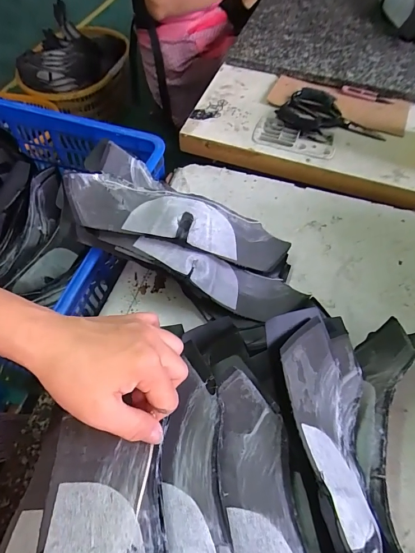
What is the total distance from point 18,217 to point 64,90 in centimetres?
123.1

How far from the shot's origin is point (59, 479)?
0.725 ft

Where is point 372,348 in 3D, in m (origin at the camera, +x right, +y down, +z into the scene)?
(0.206, 0.090, 0.422)

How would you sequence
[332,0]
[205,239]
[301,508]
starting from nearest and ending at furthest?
[301,508] < [205,239] < [332,0]

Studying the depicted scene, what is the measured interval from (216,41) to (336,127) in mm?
526

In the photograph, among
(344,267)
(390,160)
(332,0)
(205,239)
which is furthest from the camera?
(332,0)

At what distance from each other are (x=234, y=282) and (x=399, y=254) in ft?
0.880

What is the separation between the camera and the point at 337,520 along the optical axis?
0.221 meters

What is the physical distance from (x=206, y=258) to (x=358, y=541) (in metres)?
0.305

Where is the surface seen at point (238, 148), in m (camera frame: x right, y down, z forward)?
(0.056, -0.230, 0.608)

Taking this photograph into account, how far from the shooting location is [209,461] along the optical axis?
9.59 inches

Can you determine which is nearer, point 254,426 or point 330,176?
point 254,426

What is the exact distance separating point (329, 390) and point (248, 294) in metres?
0.190

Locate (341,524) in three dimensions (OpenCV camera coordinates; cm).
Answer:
(8.7, 16.1, 22.0)

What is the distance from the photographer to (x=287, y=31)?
2.440ft

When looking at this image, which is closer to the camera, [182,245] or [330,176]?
[182,245]

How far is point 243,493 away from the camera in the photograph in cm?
24.0

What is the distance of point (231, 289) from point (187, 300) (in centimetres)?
7.2

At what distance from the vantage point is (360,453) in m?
0.315

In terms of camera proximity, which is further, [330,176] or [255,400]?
[330,176]

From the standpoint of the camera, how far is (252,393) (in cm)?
27.5

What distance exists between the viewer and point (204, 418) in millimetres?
262

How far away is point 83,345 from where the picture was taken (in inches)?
8.49
